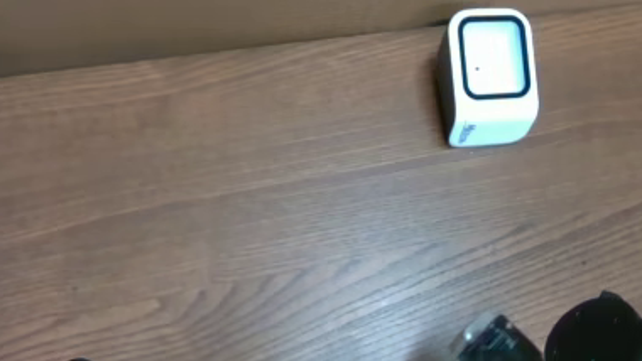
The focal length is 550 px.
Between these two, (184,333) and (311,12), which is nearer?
(184,333)

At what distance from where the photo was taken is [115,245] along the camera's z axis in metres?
0.535

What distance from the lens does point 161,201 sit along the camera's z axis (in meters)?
0.553

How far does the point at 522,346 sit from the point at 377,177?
0.252 m

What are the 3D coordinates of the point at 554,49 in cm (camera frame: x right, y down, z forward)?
(28.5, -16.0, 64.4)

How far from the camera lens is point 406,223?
55.3 cm

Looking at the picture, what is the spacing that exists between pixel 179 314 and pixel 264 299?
76 millimetres

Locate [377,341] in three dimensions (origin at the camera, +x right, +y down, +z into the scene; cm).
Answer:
(5.4, 15.1, 50.8)

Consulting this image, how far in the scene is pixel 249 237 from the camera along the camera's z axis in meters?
0.542

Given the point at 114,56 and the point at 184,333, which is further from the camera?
the point at 114,56

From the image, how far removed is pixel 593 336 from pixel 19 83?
57.9 cm

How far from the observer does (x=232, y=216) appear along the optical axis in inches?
21.62

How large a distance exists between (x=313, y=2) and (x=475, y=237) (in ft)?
0.977

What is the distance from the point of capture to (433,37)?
0.641 meters

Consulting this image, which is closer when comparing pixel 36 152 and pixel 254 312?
pixel 254 312

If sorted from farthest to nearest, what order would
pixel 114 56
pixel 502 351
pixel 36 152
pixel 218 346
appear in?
1. pixel 114 56
2. pixel 36 152
3. pixel 218 346
4. pixel 502 351

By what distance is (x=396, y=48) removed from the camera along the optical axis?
0.633m

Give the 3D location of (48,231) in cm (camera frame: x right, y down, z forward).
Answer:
(-25.0, 4.8, 53.7)

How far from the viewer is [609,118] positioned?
0.611 metres

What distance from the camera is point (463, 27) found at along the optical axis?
0.540 m

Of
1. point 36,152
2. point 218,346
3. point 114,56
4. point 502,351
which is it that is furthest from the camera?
point 114,56

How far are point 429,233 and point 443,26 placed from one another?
26.2 centimetres

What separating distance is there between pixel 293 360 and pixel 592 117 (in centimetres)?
43.1
